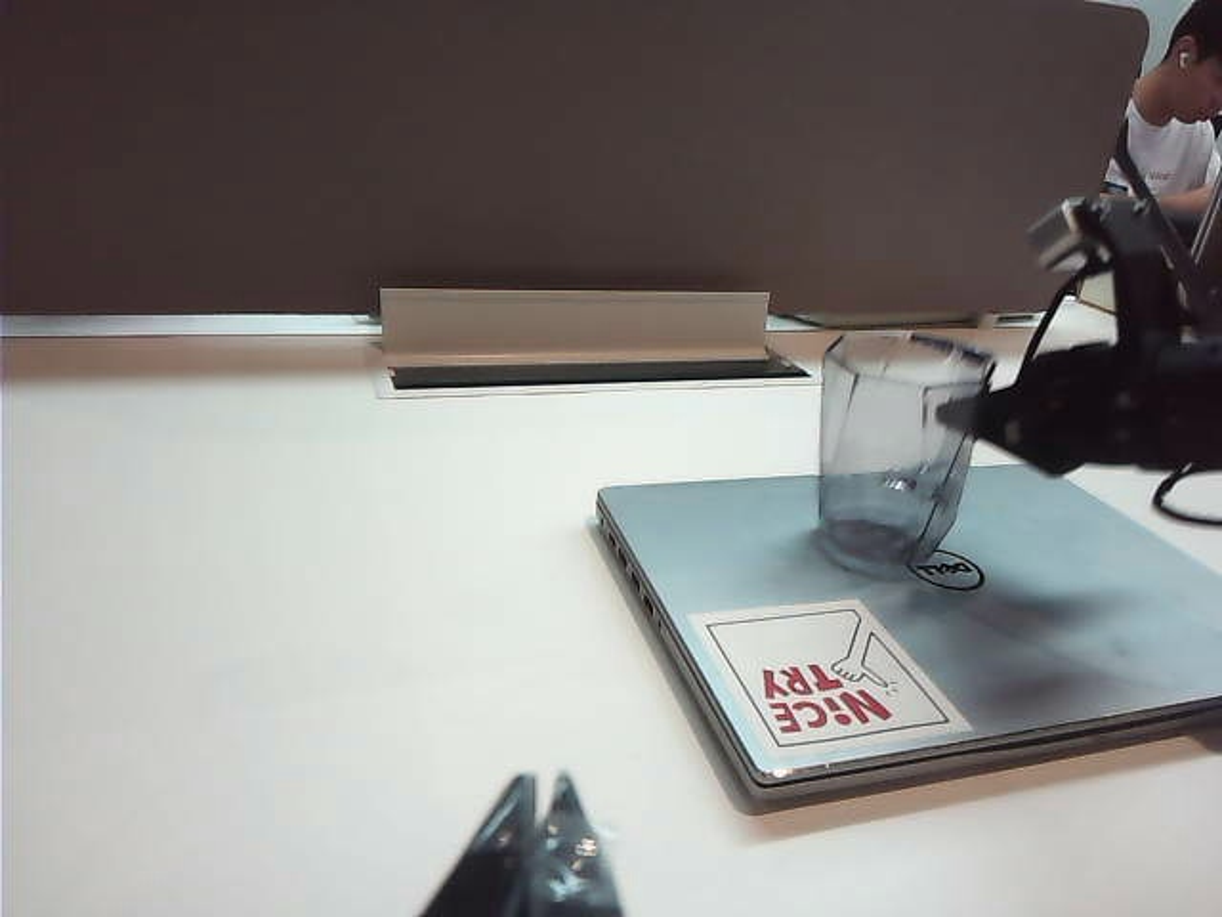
<question>For the shortest reach from an image edge to the laptop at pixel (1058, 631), should the arm enter from the left or right edge?</question>
<answer>Right</answer>
<question>If the cup were pushed directly toward the centre of the photo, which way would it move in the image, right or left?</question>
<answer>Left</answer>
